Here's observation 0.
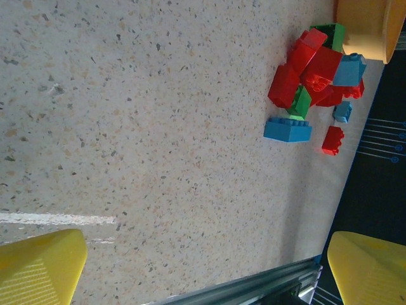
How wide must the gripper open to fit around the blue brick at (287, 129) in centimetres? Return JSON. {"value_cm": 2.6}
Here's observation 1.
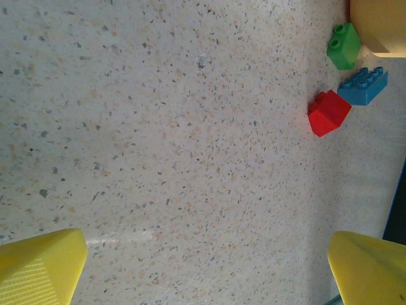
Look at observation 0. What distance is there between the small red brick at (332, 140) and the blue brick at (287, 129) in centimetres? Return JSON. {"value_cm": 24.1}
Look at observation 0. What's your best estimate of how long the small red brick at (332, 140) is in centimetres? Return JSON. {"value_cm": 5.4}
